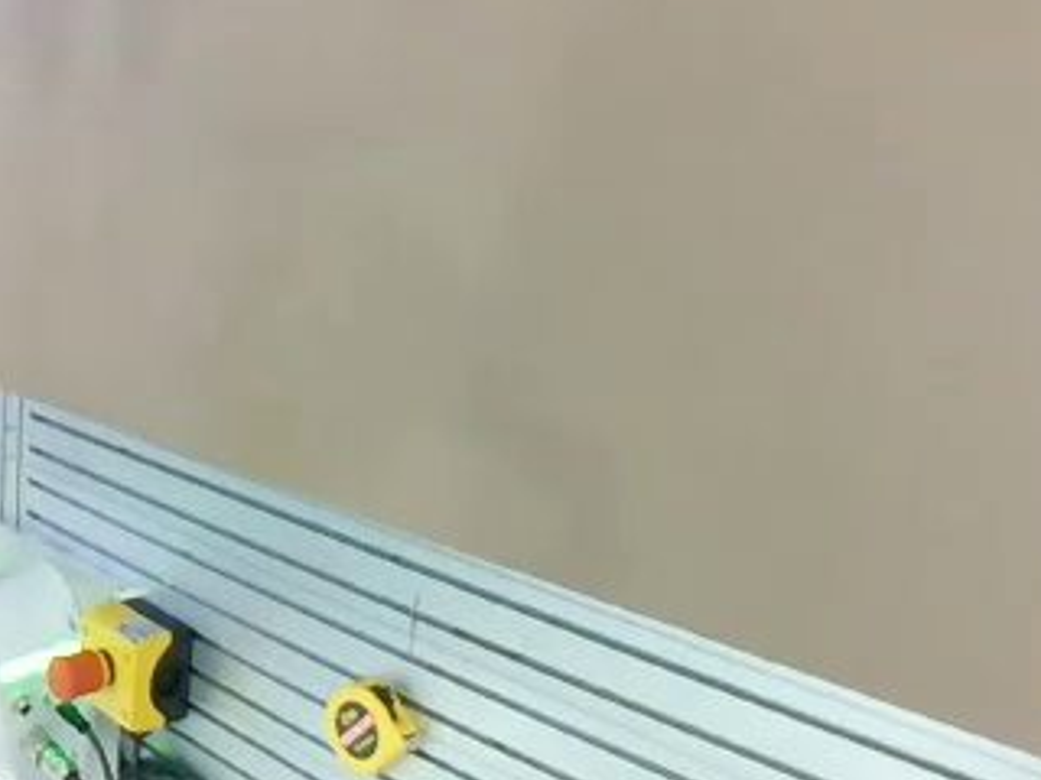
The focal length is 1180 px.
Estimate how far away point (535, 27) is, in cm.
45.1
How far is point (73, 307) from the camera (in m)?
0.70
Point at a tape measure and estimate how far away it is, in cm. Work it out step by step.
Pixel: (375, 729)
Endpoints: (344, 688), (393, 761)
Span in pixels = √((393 - 344)² + (761 - 688)²) = 88 px
True span ≈ 5.7 cm
Depth = focal length × true span / span in pixels = 1180 × 5.7 / 88 = 76.4 cm
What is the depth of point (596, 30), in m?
0.43
